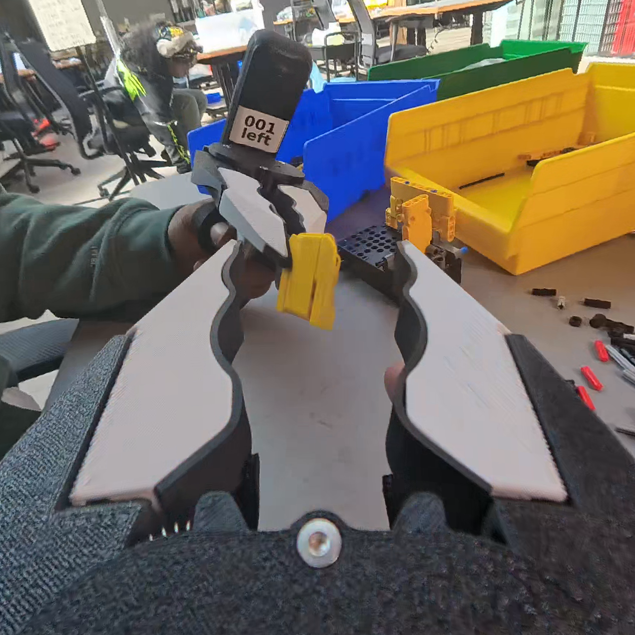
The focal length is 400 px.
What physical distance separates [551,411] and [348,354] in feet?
0.727

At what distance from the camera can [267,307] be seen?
0.358 m

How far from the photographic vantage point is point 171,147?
2624mm

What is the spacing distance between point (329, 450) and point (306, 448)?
14 millimetres

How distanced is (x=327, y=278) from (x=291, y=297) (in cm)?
2.8

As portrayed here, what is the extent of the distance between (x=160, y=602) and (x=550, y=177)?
1.022 feet

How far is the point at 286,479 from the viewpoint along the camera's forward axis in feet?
0.757

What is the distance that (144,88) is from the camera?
2.208 meters

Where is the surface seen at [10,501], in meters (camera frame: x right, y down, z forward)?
(-0.046, 0.027, 0.063)

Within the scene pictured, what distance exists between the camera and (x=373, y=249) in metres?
0.360

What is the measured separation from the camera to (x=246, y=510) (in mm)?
219

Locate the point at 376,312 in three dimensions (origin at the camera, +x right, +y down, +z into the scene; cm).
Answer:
(4.8, -0.6, 32.7)

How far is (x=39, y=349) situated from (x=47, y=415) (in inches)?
18.13

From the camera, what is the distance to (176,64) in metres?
2.132

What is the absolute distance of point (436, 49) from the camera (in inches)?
154.57

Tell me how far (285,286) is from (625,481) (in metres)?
0.149

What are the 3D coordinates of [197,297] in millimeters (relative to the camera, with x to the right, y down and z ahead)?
(-31, -6, 103)

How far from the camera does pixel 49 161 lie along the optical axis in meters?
3.287
